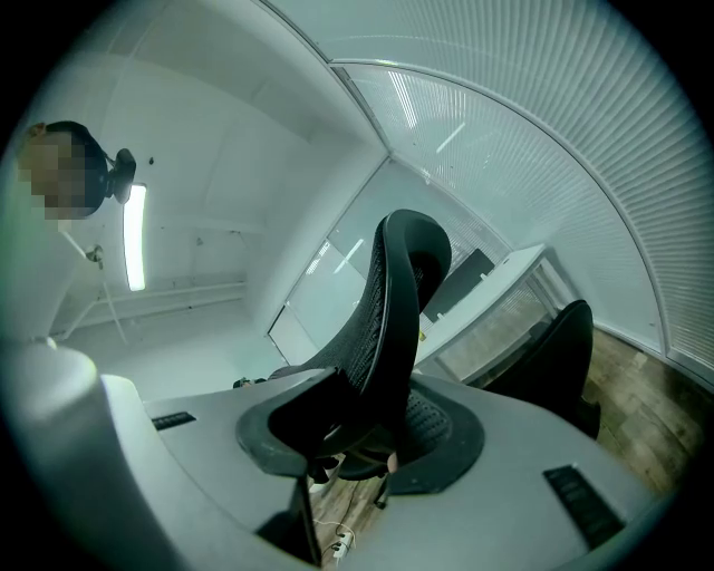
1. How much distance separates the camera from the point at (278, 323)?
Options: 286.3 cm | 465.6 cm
286.3 cm
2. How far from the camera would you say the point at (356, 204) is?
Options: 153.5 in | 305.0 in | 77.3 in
77.3 in
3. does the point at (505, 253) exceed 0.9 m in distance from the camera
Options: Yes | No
Yes
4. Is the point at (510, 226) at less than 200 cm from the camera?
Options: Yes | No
Yes
